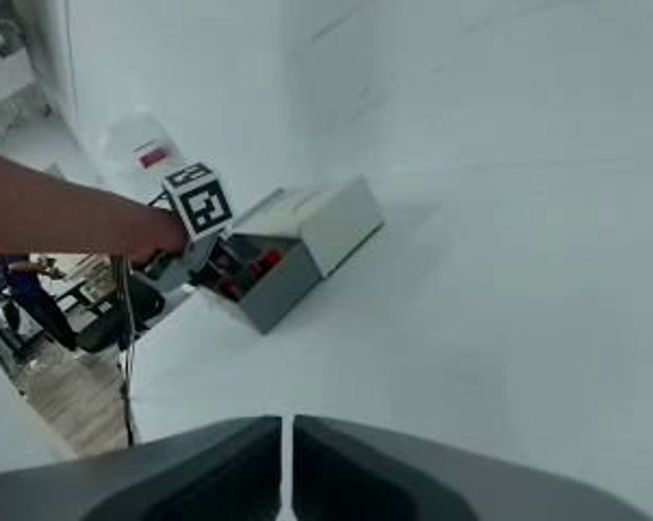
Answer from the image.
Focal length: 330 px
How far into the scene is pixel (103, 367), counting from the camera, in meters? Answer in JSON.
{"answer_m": 2.06}
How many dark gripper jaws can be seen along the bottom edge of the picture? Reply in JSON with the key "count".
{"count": 2}
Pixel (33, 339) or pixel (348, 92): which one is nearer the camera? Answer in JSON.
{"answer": "pixel (348, 92)"}
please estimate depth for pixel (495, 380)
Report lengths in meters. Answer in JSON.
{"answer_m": 0.20}
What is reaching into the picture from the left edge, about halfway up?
It is a person's bare arm.
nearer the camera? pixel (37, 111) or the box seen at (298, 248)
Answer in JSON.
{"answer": "box seen at (298, 248)"}
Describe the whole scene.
A pale box with an open grey drawer sits on a white surface, and there are red and dark items in the drawer. A device topped with a cube bearing black-and-white square markers is held next to the drawer. The view is tilted, with a room with a wood-look floor, a dark chair and someone in dark clothes in the background at the left.
